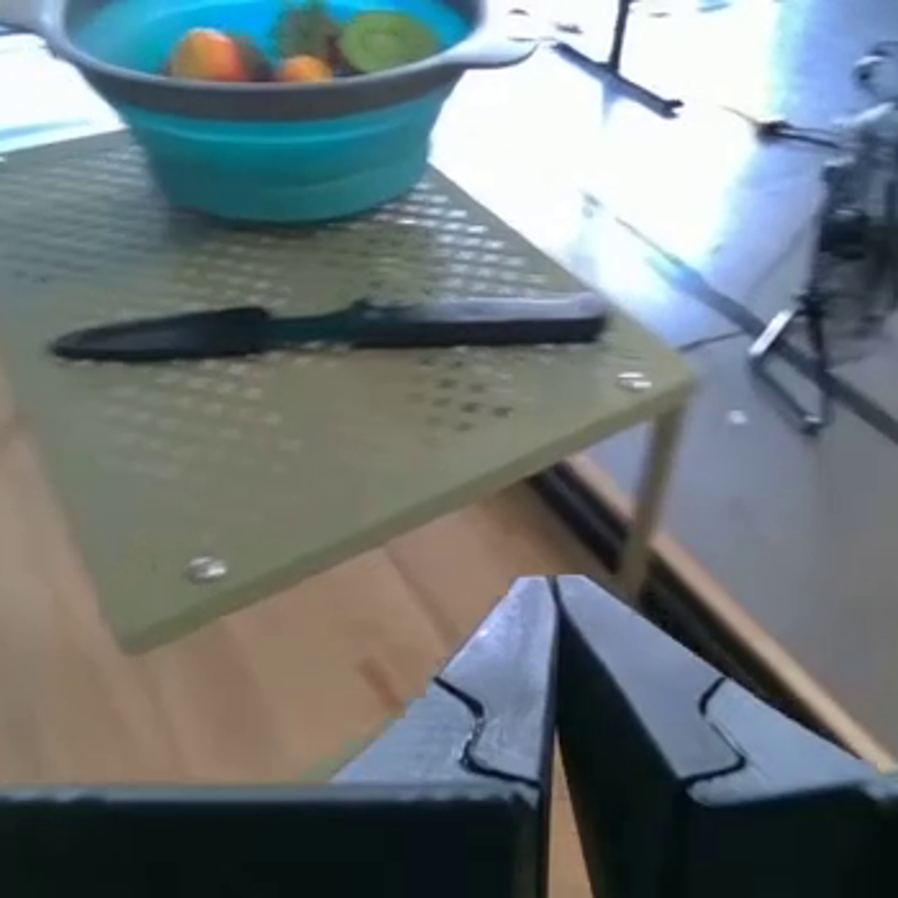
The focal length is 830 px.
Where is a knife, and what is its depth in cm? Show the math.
Position in the image: (470, 321)
Edges: (57, 340), (605, 315)
Apparent size = √((605 − 57)² + (340 − 315)²) = 549 px
Actual size ≈ 21.5 cm
Distance from the camera = focal length × actual size ÷ apparent size = 830 × 21.5 ÷ 549 = 32.5 cm
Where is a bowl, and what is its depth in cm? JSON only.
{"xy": [270, 152], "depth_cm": 33.4}
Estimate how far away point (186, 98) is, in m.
0.308
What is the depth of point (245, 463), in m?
0.284
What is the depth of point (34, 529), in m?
0.445
